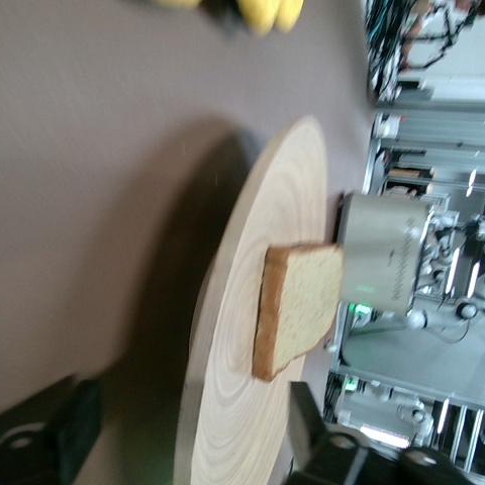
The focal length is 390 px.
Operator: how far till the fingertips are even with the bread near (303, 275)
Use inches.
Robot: The bread near (303, 275) is 4.4 inches ahead.
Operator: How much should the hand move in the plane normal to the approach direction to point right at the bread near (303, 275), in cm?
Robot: Move 6.8 centimetres to the right and 3.3 centimetres up.
